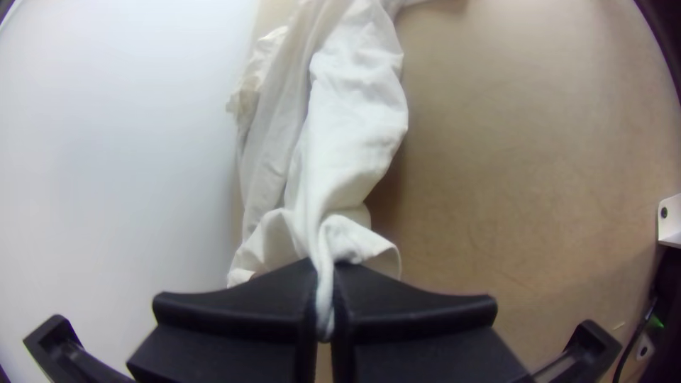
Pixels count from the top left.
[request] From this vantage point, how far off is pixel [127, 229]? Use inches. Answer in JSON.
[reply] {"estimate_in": 17.9}
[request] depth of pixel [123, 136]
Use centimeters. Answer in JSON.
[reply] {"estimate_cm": 47.1}
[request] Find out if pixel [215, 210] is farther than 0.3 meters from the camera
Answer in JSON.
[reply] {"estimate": true}
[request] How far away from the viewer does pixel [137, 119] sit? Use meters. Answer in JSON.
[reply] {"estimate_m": 0.500}
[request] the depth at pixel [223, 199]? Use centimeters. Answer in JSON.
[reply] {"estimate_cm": 63.9}
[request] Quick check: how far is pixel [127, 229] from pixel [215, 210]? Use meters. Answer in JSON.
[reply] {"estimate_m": 0.253}
